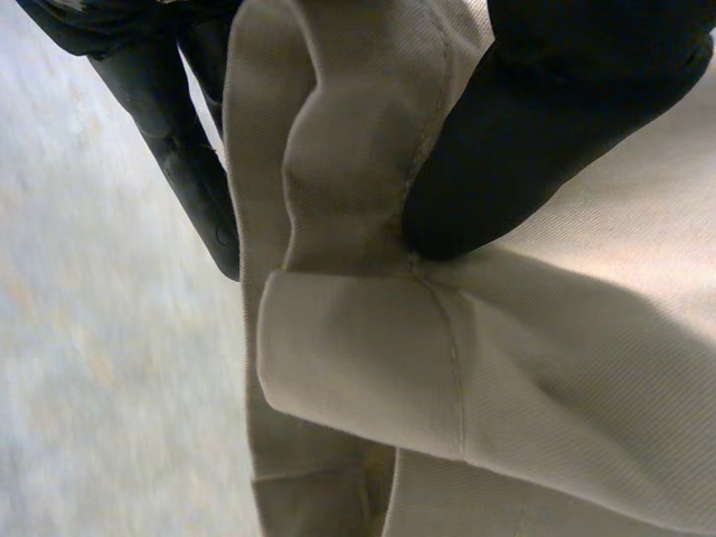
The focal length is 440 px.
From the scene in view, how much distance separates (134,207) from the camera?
0.697m

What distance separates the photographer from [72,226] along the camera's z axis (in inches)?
26.28

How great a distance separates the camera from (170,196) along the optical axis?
71.1 cm

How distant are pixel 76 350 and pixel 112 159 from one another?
30.1 cm

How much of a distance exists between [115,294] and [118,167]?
0.204 m

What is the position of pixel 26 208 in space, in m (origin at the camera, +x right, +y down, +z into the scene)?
(-0.499, -0.096, 0.653)

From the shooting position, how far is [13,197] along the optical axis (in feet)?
2.133

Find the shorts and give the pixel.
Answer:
[369, 370]

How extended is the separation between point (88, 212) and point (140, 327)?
7.74 inches

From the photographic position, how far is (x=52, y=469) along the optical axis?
612 millimetres

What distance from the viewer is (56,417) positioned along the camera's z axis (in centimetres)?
62.3

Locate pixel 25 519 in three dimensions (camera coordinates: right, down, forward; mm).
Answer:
(-455, 338, 595)

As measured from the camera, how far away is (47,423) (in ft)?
2.030

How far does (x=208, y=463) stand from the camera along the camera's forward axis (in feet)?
2.199

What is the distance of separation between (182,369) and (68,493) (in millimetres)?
220
